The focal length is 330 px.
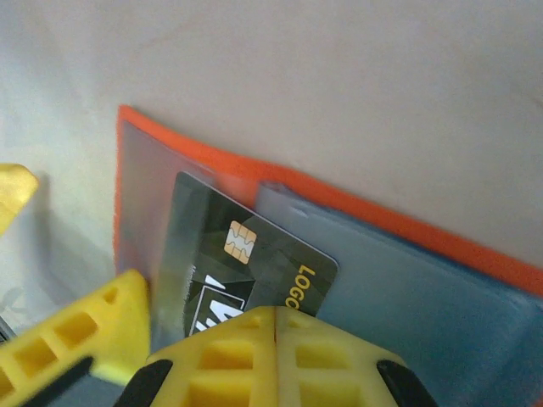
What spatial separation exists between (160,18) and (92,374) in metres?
0.108

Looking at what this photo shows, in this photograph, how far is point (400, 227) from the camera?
0.076 metres

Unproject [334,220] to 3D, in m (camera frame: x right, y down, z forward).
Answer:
(0.016, 0.004, 0.083)

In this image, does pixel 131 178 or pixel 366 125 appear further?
pixel 131 178

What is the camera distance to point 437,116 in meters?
0.067

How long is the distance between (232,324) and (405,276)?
0.137 feet

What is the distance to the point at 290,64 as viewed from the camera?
8.3cm

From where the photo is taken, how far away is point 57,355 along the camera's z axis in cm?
9.4

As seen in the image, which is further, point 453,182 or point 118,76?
point 118,76

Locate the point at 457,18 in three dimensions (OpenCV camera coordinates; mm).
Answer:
(35, -35, 62)

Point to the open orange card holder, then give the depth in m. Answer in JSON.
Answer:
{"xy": [195, 161], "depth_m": 0.107}

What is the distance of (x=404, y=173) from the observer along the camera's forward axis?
74 millimetres

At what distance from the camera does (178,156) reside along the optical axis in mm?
111

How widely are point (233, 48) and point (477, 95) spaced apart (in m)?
0.061

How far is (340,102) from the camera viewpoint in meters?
0.078

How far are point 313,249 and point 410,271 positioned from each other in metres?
0.024

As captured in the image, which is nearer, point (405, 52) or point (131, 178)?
point (405, 52)

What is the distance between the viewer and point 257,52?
0.286ft

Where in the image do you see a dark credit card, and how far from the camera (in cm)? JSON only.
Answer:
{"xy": [254, 255], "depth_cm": 9.7}
